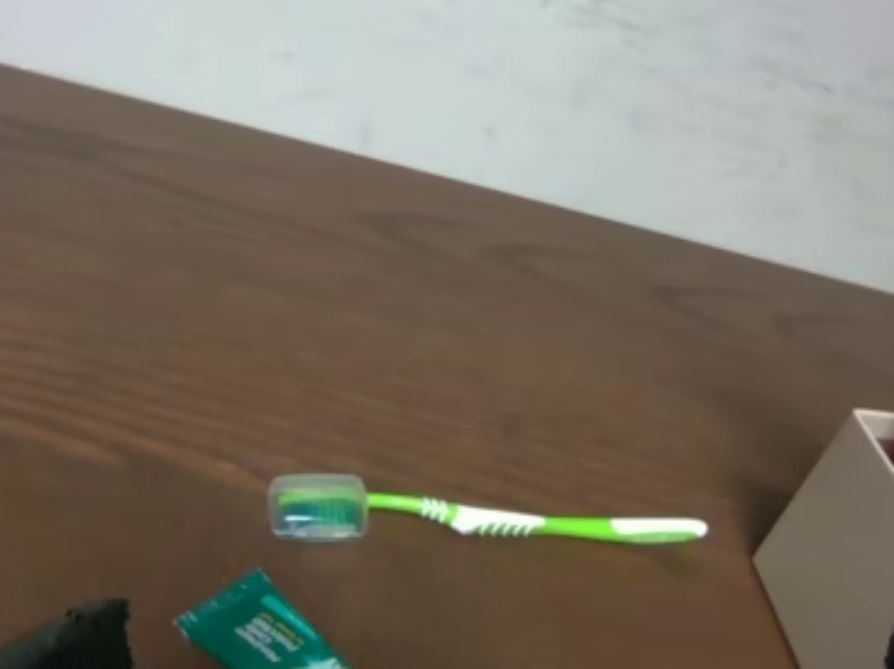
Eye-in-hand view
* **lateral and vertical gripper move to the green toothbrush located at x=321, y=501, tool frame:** left 6.7 cm / down 11.4 cm
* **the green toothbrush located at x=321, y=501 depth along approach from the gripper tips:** 17.8 cm
